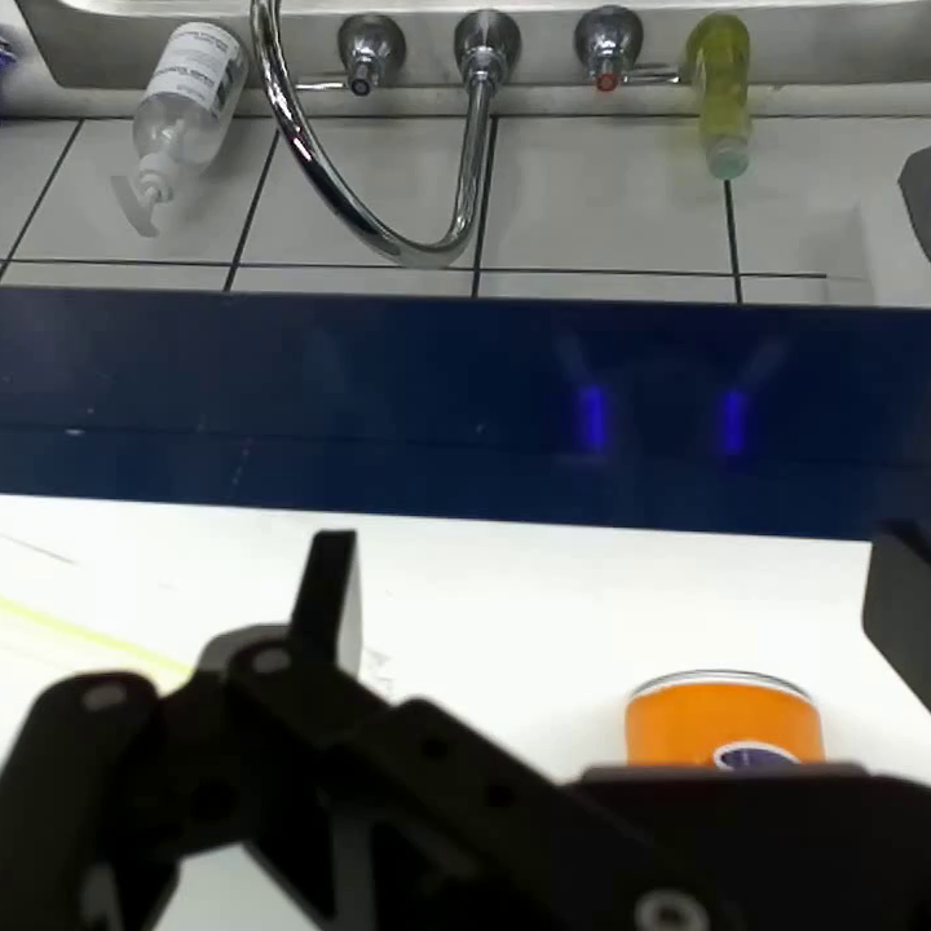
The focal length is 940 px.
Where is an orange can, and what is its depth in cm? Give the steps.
Position in the image: (728, 719)
Edges: (626, 719), (819, 719)
Apparent span = 819 - 626 = 193 px
True span ~ 5.4 cm
Distance from the camera = focal length * true span / apparent span = 940 * 5.4 / 193 = 26.3 cm
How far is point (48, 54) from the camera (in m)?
0.872
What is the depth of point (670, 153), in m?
0.834
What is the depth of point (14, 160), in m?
0.900
